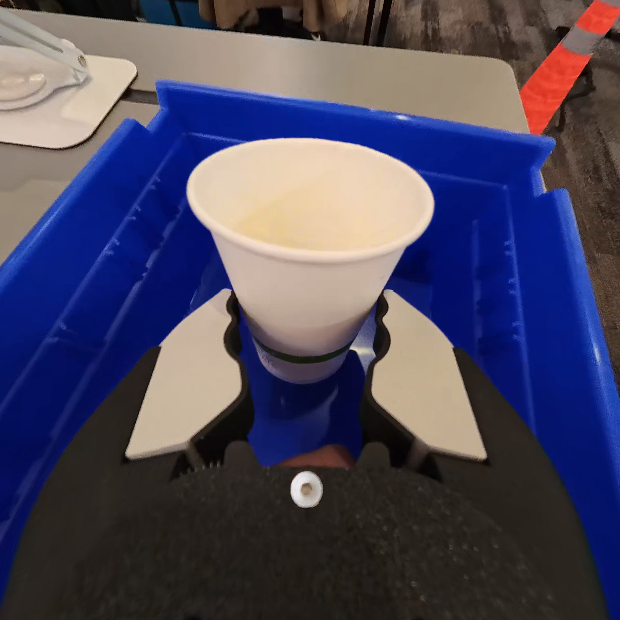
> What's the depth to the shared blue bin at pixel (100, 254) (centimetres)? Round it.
Around 13 centimetres
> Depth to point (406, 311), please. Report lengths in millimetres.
Around 107 millimetres
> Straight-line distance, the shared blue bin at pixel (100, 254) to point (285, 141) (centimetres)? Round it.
Around 10 centimetres
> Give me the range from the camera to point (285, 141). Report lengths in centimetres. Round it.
Around 11 centimetres
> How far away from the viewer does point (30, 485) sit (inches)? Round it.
Around 4 inches
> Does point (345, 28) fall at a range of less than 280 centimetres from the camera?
Yes
